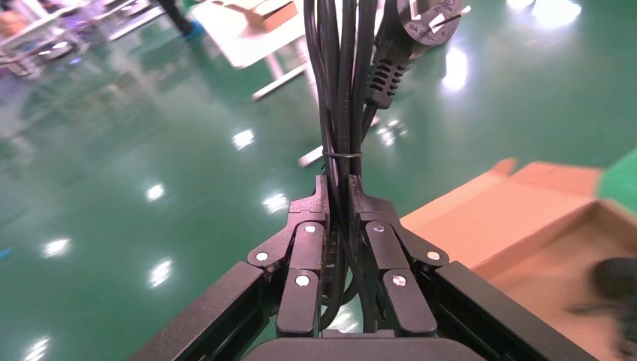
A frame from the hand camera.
(1) Which has the larger depth value, the surface at (612, 317) or the surface at (503, 223)?
Solution: the surface at (503, 223)
(2) Between the box at (525, 225) and the surface at (420, 249), which is nearer the lens?
Solution: the surface at (420, 249)
(3) Give the range difference of the surface at (456, 213) relative to the surface at (170, 341). [inches] Round it. Spell it out.
Solution: seventeen inches
(4) Roughly how far is the box at (525, 225) from the surface at (612, 317) in the actual scene in inches? Round it. Spell it out.
Solution: five inches
(5) From where this photo was taken, how far away is the surface at (571, 207) in inches? Round it. Spell it out.
Solution: sixteen inches
(6) More than 30 inches between the camera and the surface at (559, 277)? Reply YES or NO.
Solution: NO
